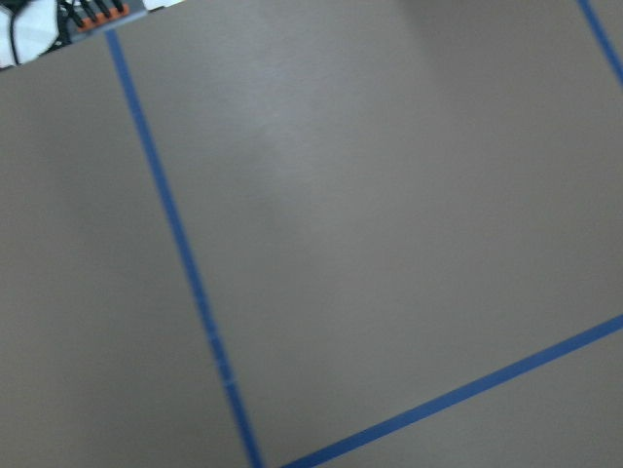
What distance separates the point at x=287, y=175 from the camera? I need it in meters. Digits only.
0.383
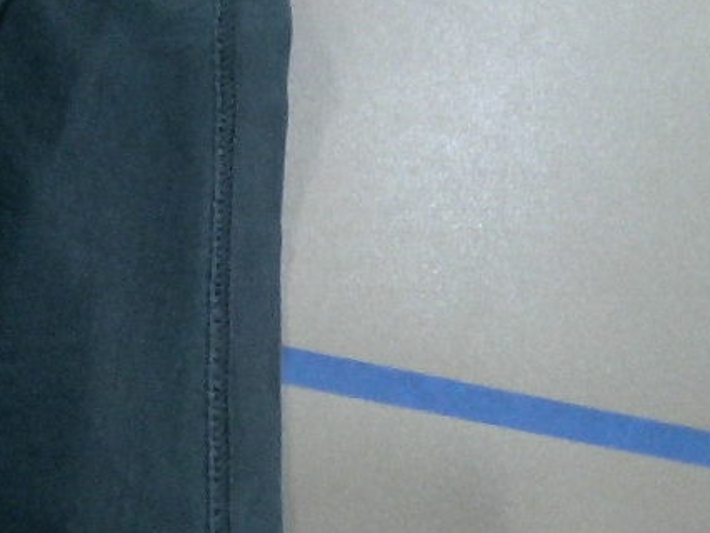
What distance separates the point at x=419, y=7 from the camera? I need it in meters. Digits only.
0.244
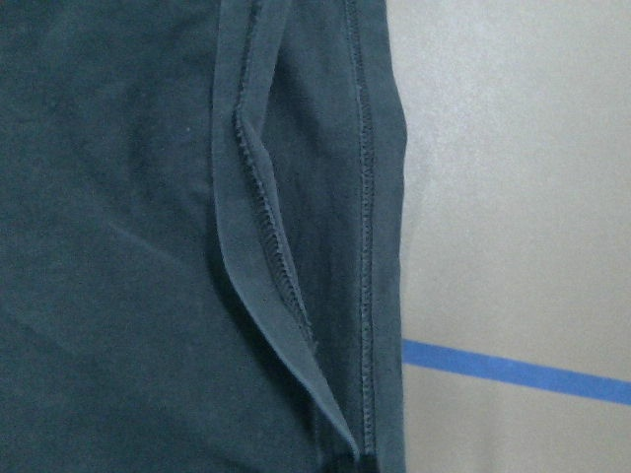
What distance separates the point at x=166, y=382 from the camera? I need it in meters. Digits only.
0.177
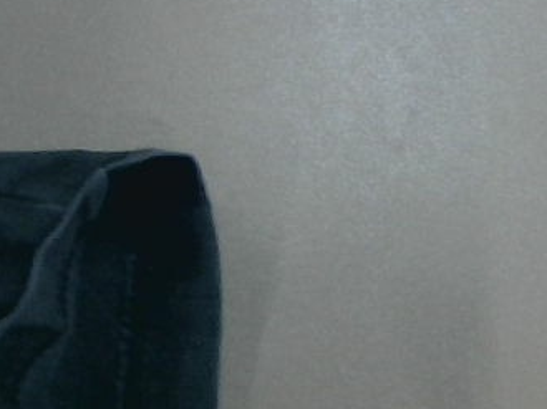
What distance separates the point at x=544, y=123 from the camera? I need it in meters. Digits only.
0.203
